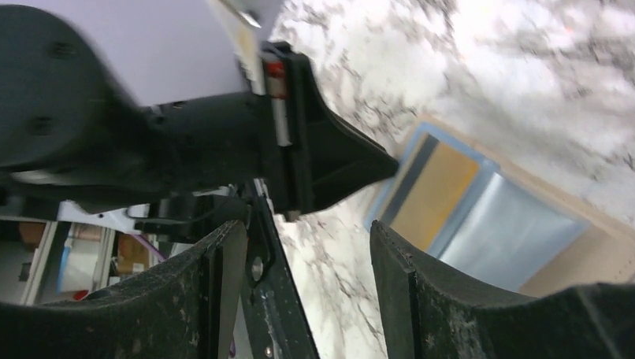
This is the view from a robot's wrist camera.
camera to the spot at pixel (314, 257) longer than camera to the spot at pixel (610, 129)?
yep
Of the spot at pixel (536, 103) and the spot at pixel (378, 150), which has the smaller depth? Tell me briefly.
Pretty sure it's the spot at pixel (536, 103).
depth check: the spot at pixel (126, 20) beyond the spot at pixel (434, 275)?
yep
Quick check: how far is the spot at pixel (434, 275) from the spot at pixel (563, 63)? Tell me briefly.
About 6.6 in.
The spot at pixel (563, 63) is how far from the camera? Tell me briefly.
I'd say 7.1 in.
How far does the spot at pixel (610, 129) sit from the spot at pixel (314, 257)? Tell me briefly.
Best guess: 10.2 in.
